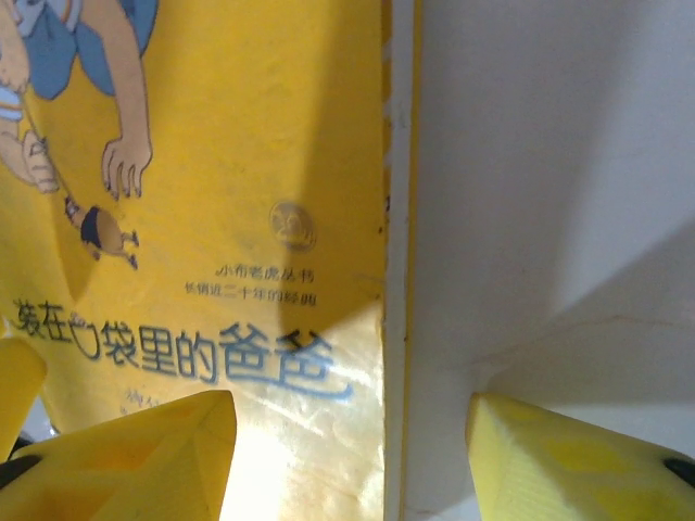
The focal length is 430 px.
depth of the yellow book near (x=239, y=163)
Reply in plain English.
The distance from the camera to the yellow book near (x=239, y=163) is 8.5 cm.
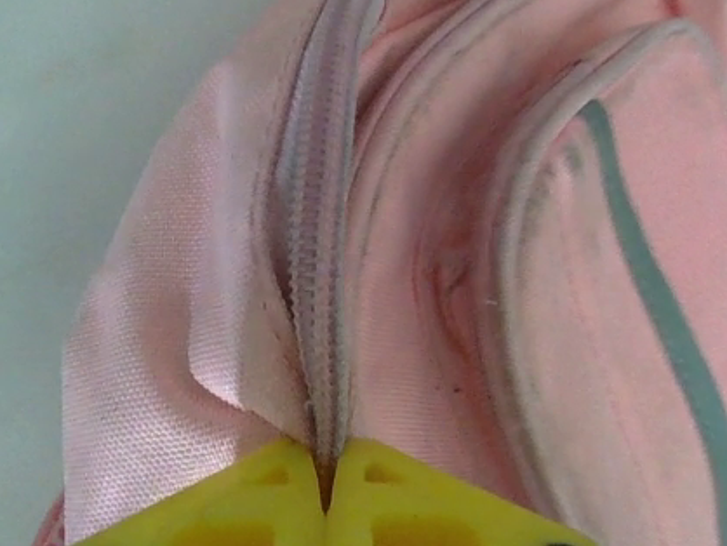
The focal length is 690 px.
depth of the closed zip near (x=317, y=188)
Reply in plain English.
The distance from the camera to the closed zip near (x=317, y=188) is 9.6 cm.
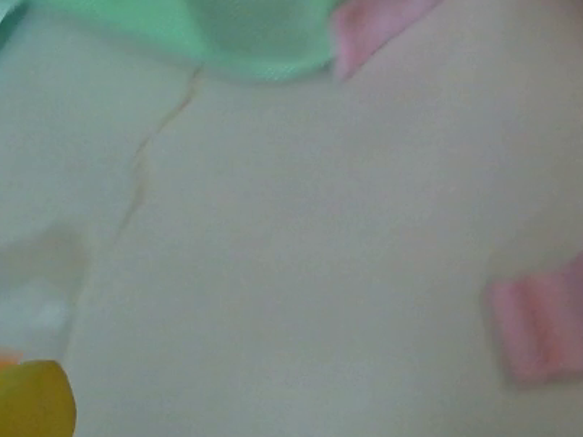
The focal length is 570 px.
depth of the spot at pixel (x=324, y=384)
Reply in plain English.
The distance from the camera to the spot at pixel (x=324, y=384) is 14.4 cm.
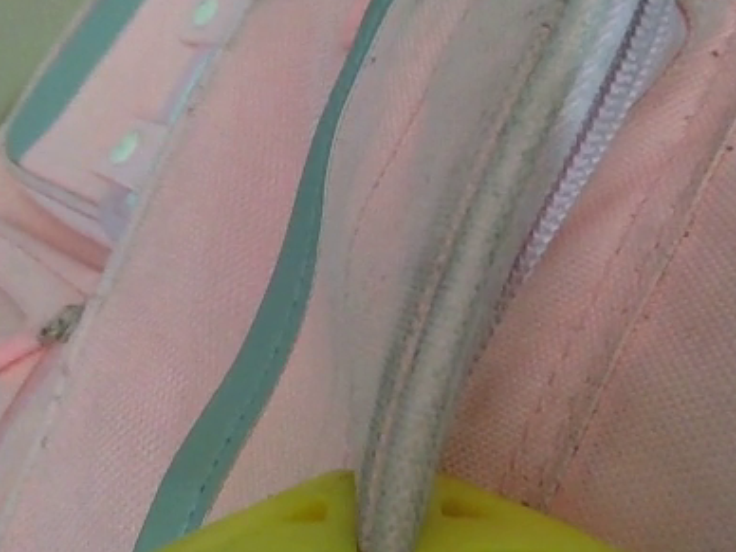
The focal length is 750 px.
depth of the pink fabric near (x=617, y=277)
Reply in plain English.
The distance from the camera to the pink fabric near (x=617, y=277) is 9.7 cm.
